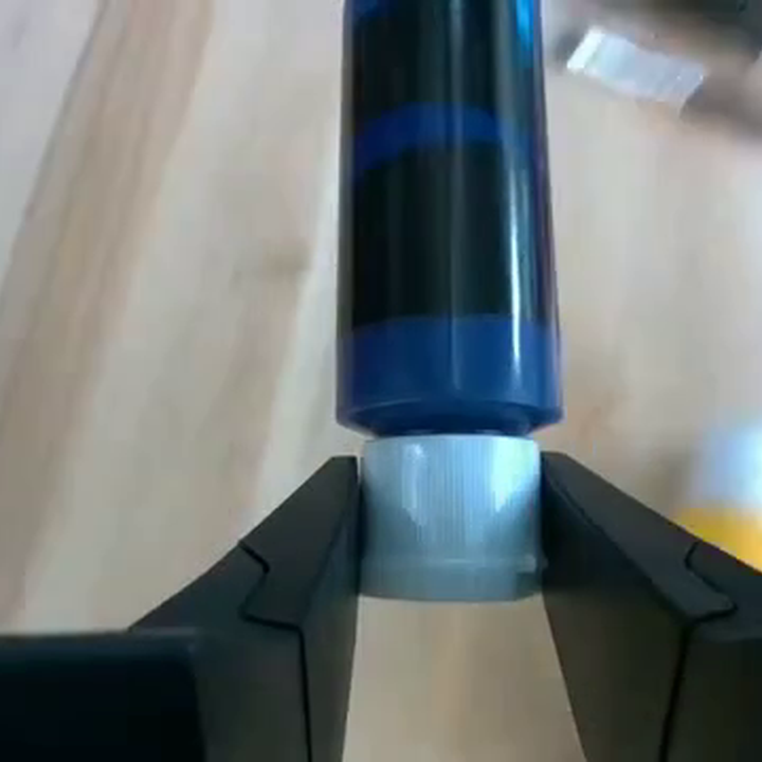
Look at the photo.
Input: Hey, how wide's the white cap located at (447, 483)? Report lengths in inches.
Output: 0.9 inches
